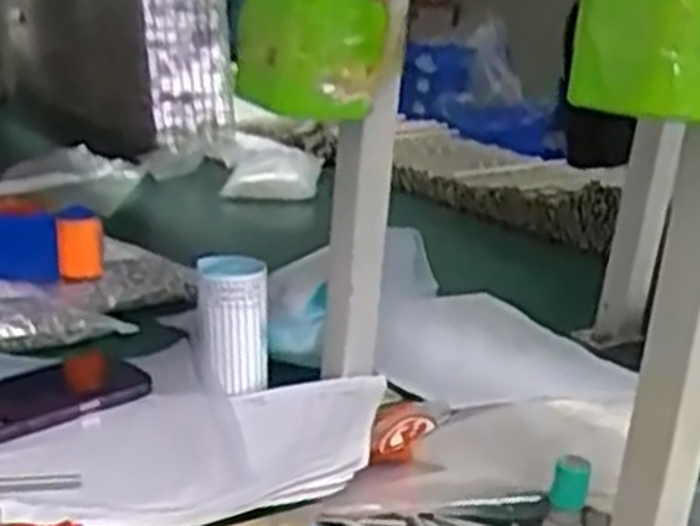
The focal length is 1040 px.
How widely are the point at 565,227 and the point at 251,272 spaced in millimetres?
672

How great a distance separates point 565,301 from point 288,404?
0.663 m

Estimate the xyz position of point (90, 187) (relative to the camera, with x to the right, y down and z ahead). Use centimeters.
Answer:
(-37.9, -10.9, 151.8)

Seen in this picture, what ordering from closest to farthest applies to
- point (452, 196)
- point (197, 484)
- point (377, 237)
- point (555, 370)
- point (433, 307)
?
point (197, 484)
point (377, 237)
point (555, 370)
point (433, 307)
point (452, 196)

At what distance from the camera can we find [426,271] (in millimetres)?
891

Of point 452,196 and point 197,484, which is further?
point 452,196

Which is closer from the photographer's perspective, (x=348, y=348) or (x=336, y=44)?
(x=336, y=44)

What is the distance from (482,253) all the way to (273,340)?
69.8cm

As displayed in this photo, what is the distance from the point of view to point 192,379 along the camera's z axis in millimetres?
851

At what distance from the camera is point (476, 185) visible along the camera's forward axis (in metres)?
1.495

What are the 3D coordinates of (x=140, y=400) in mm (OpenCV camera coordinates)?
(-172, 112, 835)

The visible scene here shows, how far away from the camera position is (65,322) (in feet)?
3.142

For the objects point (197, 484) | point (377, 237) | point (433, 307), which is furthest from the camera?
point (433, 307)

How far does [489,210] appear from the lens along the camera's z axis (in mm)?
1503

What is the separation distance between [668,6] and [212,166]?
1341 mm

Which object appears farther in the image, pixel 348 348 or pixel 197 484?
pixel 348 348

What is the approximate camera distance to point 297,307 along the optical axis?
86.1cm

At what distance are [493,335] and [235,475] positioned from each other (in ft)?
1.305

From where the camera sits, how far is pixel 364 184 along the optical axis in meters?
0.756

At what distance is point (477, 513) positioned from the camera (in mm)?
660

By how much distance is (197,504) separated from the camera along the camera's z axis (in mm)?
665

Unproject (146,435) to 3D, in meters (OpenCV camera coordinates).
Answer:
(-0.157, 0.132, 0.779)

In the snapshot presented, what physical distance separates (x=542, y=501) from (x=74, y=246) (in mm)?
544
